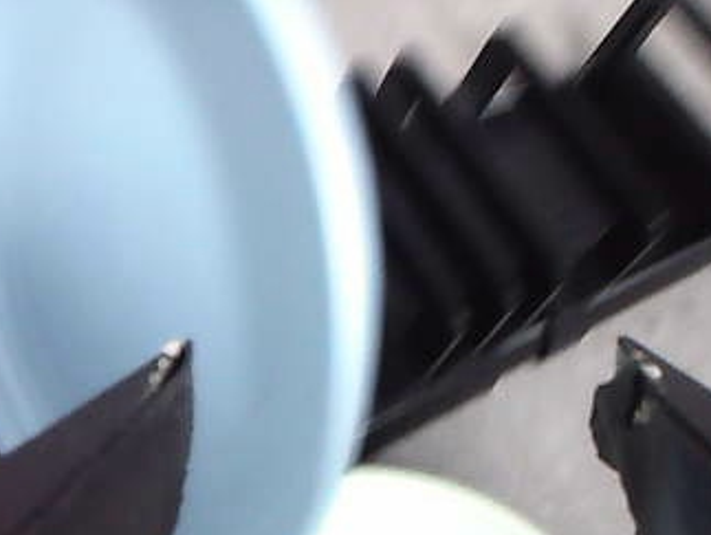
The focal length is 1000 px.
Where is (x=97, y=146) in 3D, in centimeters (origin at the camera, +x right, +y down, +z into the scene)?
(-7.2, -3.4, 28.3)

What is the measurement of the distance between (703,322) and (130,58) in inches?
11.61

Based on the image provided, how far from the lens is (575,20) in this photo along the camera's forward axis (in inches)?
21.35

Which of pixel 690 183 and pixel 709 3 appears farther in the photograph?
pixel 709 3

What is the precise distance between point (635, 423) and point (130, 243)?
0.606 feet

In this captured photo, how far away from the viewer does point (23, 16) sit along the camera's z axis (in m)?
0.29

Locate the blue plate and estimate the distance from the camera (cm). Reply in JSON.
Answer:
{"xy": [104, 197], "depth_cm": 28.4}

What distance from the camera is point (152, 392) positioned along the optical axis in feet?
0.39

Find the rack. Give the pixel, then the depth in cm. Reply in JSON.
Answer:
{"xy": [608, 175], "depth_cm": 37.8}

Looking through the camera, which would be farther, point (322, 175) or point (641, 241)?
point (641, 241)

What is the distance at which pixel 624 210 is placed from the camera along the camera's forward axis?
37.6cm

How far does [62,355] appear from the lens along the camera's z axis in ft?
1.00

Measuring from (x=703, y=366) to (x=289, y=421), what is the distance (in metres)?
0.27

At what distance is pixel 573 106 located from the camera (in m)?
0.39

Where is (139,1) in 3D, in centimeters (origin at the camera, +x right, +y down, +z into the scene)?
(-5.6, -7.0, 25.9)

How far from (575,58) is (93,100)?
0.32 metres

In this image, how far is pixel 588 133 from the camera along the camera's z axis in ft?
1.26

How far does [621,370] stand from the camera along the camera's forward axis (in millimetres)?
133

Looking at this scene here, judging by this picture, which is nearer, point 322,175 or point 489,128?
point 322,175
